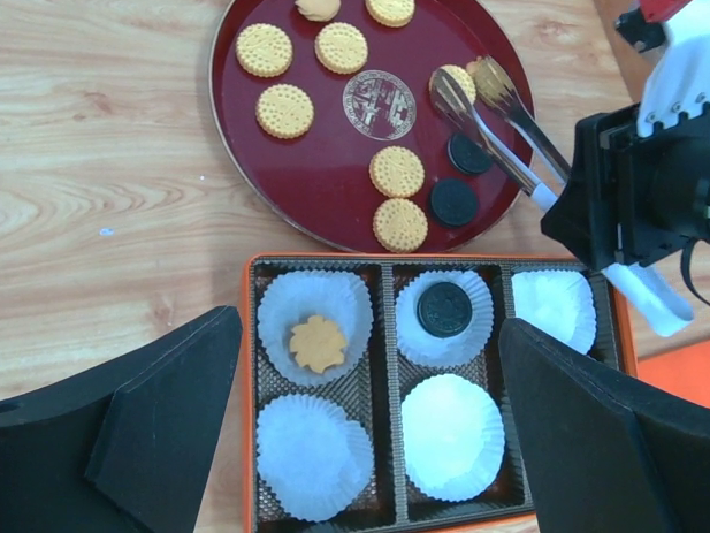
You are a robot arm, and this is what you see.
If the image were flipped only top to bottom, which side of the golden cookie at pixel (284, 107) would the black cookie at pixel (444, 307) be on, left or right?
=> right
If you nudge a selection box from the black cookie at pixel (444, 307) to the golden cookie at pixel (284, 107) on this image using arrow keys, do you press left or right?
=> left
